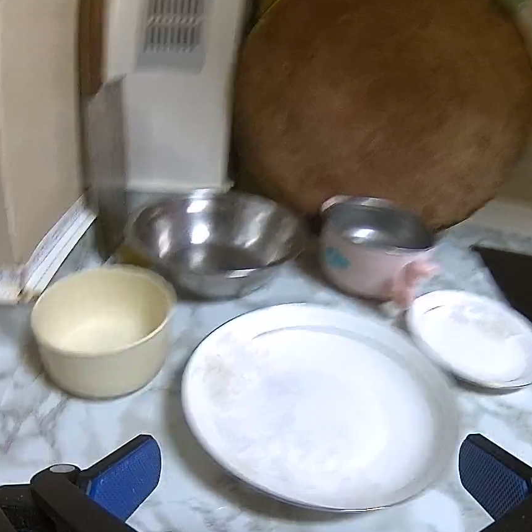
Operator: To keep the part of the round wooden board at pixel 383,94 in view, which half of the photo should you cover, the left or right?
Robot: Left.
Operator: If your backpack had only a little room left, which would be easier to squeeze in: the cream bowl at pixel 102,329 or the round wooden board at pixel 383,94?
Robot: The cream bowl.
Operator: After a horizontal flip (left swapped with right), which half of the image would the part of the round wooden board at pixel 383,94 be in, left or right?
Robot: Left.
